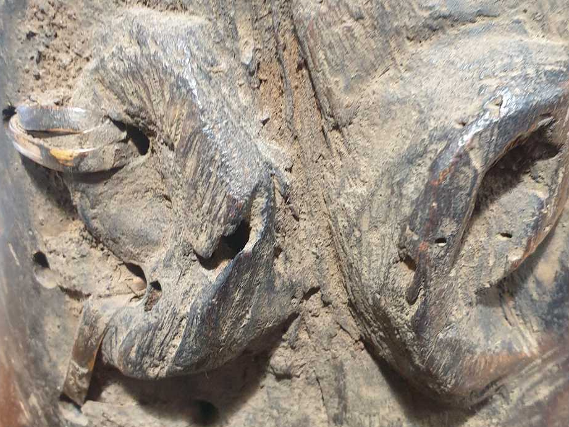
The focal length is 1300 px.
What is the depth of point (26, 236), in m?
0.294
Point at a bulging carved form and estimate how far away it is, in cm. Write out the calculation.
Location: (182, 202)
Opposite edges: (157, 16), (202, 369)
Span in pixels = √((202 − 157)² + (369 − 16)²) = 356 px
Physical span ≈ 7.5 cm
Depth = focal length × physical span / span in pixels = 1300 × 7.5 / 356 = 27.4 cm
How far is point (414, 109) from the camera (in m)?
0.267
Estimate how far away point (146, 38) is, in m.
0.271
